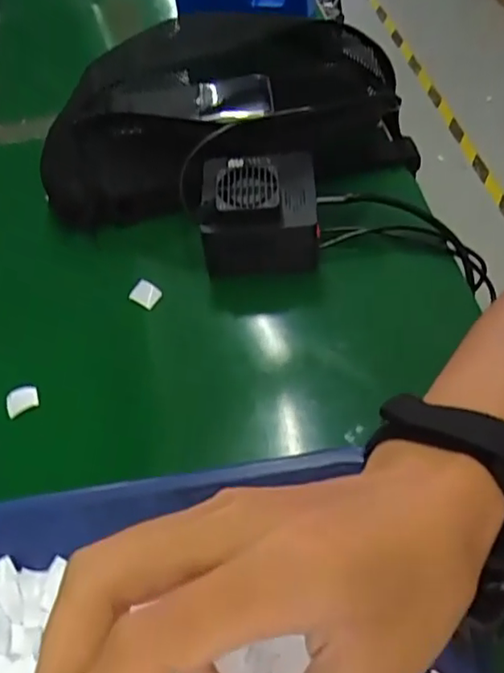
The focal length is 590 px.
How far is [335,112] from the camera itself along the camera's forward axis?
0.418 m

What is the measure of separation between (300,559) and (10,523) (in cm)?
20.0

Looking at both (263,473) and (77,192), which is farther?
(77,192)

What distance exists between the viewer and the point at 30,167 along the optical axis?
512 mm

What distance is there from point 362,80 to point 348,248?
18.9cm

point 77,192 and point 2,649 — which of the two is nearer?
point 2,649

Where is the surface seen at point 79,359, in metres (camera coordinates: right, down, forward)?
(-0.186, 0.024, 0.637)

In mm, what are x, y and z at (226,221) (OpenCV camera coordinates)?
(-16, -74, 377)

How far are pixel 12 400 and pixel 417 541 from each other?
275 millimetres

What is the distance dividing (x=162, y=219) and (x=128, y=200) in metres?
0.030

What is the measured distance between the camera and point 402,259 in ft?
1.378

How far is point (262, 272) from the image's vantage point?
413mm

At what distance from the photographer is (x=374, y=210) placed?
424 millimetres

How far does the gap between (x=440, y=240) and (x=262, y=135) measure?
0.147 meters

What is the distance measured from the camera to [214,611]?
5.70 inches

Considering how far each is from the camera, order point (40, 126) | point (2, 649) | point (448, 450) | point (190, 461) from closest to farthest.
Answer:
point (448, 450) → point (2, 649) → point (40, 126) → point (190, 461)

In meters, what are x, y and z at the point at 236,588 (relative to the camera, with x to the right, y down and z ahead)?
(-0.004, 0.062, 0.148)

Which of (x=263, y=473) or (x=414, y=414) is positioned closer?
(x=414, y=414)

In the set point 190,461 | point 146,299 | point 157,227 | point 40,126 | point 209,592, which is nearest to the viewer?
point 209,592

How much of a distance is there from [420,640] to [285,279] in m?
0.278

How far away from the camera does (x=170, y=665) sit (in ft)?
0.457

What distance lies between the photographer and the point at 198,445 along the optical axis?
27.22 inches

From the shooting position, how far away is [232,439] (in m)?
0.689
